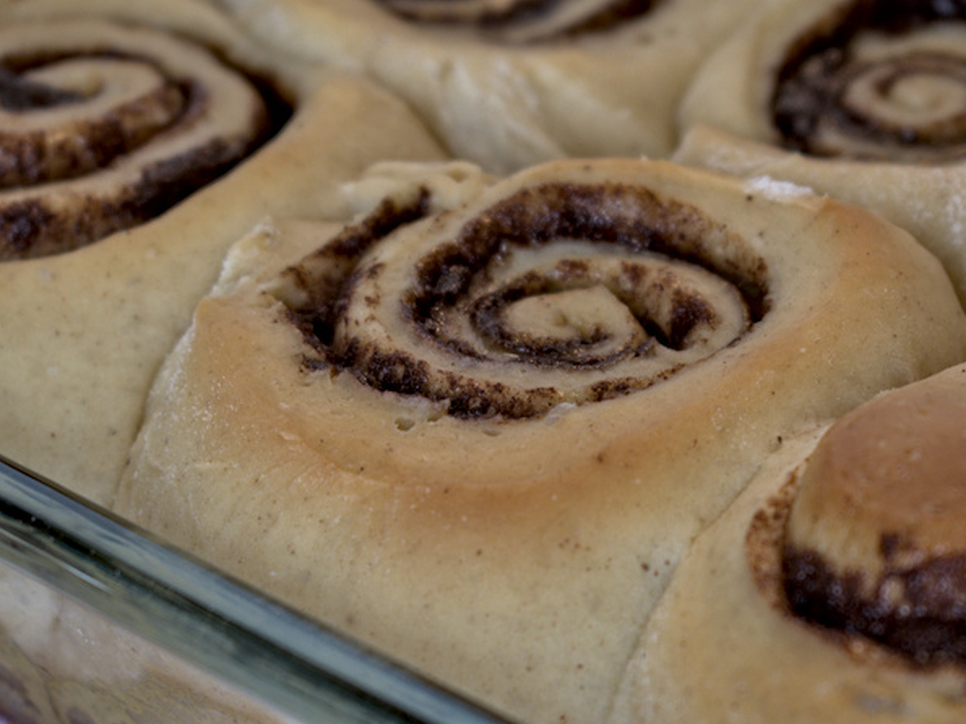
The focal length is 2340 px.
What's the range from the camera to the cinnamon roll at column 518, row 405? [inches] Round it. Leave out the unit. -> 9
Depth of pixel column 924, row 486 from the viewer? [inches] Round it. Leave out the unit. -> 8
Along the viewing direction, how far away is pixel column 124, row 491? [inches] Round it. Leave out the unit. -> 9
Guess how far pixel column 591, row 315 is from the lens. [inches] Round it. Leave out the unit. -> 9
